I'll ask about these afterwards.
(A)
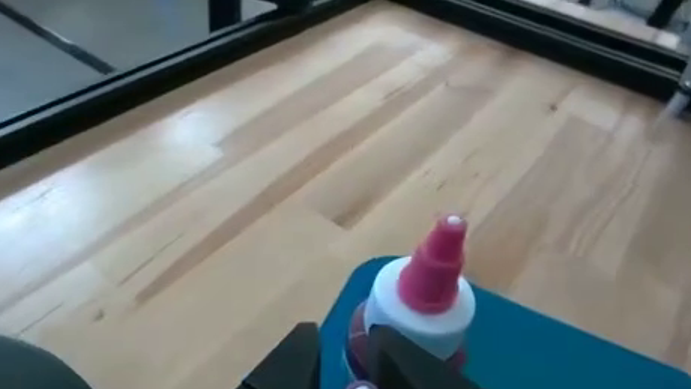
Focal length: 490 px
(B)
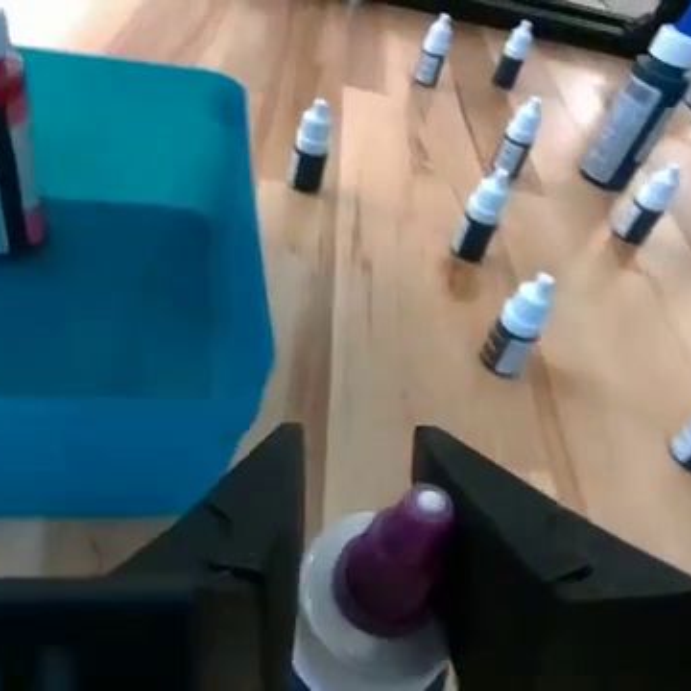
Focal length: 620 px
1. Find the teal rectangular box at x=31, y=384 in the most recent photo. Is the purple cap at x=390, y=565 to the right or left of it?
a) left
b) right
b)
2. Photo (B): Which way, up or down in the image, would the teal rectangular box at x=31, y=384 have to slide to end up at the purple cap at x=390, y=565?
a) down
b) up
a)
